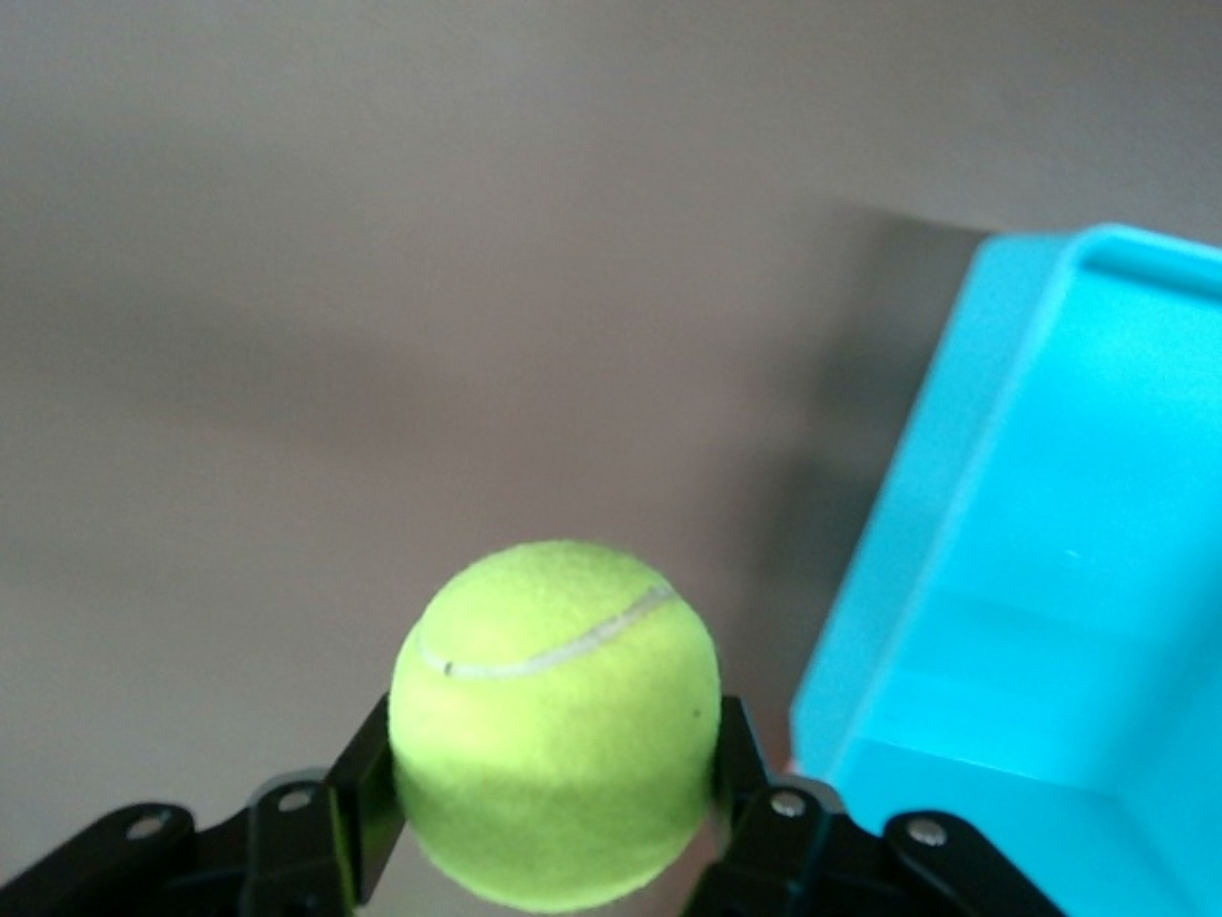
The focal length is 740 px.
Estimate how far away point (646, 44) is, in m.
0.332
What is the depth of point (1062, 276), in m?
0.281
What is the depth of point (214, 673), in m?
0.469
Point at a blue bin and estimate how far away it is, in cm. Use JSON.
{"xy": [1016, 669], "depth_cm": 43.1}
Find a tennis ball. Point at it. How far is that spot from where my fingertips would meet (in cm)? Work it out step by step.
Where the fingertips would meet: at (566, 730), depth ~ 16.4 cm
Tennis ball: at (558, 688), depth ~ 12.4 cm
Forward = object depth - fingertip depth = 12.4 - 16.4 = -4.0 cm
Right of the fingertips ~ 0.1 cm
Down from the fingertips ~ -2.2 cm
Total distance = sqrt(forward**2 + right**2 + down**2) = sqrt((-4.0)**2 + 0.1**2 + (-2.2)**2) = 4.6 cm
